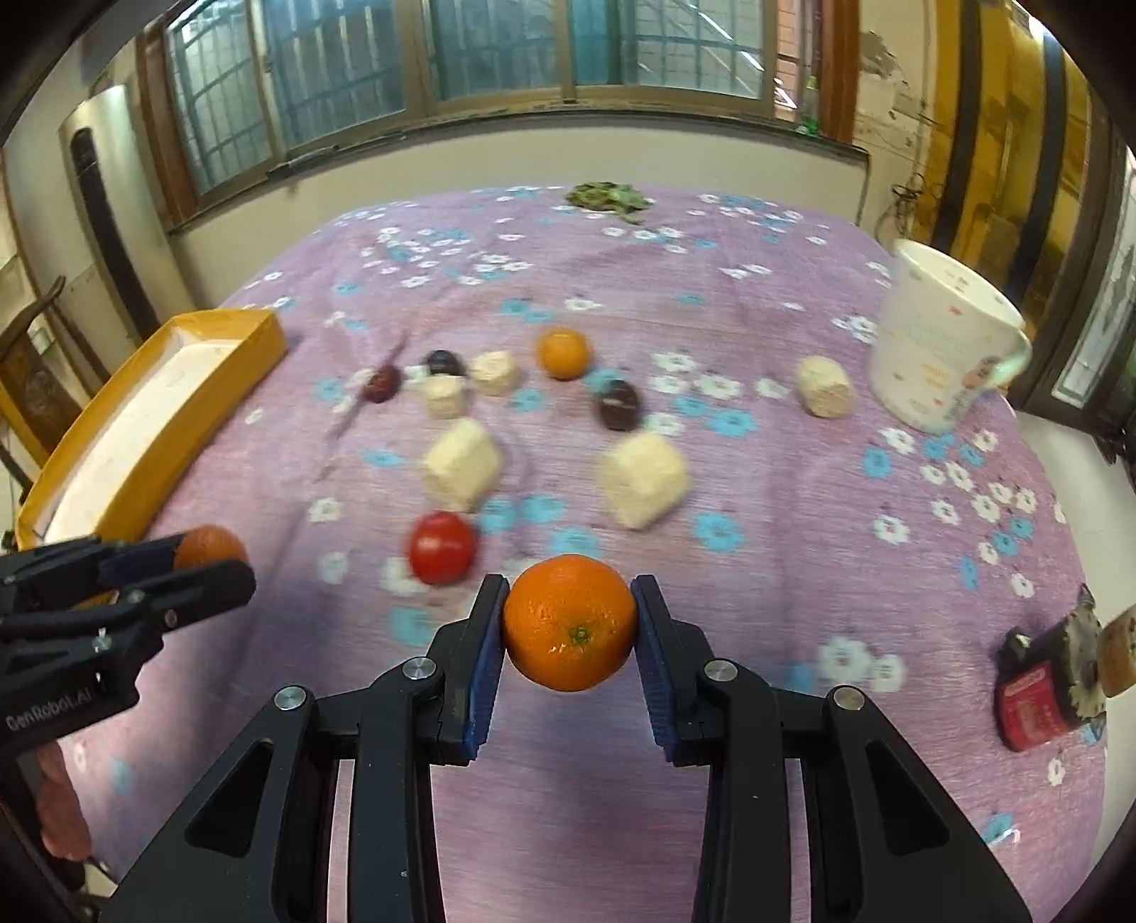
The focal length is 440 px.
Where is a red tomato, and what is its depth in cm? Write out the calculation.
Location: (444, 543)
Edges: (410, 538), (473, 559)
Apparent size = √((473 − 410)² + (559 − 538)²) = 66 px
Physical size ≈ 2.7 cm
Depth = focal length × physical size ÷ apparent size = 440 × 2.7 ÷ 66 = 18.0 cm
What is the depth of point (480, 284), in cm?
35.5
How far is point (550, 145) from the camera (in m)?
0.993
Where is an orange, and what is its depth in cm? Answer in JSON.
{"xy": [569, 620], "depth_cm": 9.7}
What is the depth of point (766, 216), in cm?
47.8
